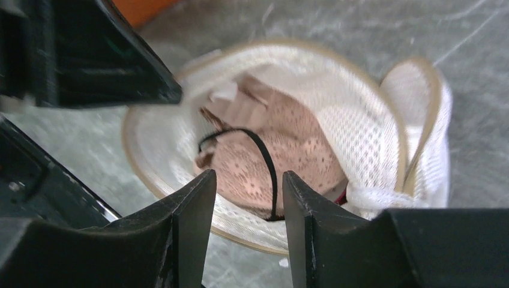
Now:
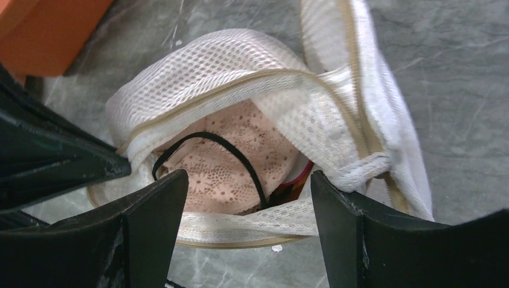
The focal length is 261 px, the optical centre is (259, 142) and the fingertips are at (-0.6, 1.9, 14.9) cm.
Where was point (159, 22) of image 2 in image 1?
[239, 23]
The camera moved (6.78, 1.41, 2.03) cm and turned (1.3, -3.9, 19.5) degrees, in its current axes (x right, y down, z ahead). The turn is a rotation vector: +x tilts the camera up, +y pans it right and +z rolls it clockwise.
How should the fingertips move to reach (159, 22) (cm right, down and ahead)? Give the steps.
In image 1: (239, 23)
Lens distortion: small
Without the rotation = (239, 23) rotated by (-1.3, 3.9, -19.5) degrees = (220, 41)
Parallax in x = 220 − 159 = 61 px
Pixels from centre = 220 − 259 = -39 px
Depth = (focal length × move right − pixels from centre × move ahead) / parallax = (261 × 6.78 − (-39) × 2.03) / 61 = (1769.58 − (-79.17)) / 61 = 1848.75 / 61 = 30.3 cm
Right of the camera ≈ -11.7 cm
Down from the camera ≈ -14.1 cm
From the fingertips = (right, down, depth) − fingertips = (-11.7, -14.1, 30.3) − (-0.6, 1.9, 14.9) = (-11.1, -16.0, 15.4) cm
Between the fingers? no
